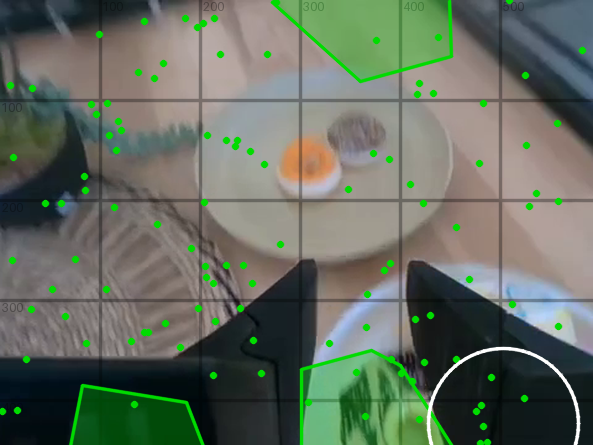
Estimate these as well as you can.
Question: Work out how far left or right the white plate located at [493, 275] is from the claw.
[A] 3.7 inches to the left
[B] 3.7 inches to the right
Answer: B

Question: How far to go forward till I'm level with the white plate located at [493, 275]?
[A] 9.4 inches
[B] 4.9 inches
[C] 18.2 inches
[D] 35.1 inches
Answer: B

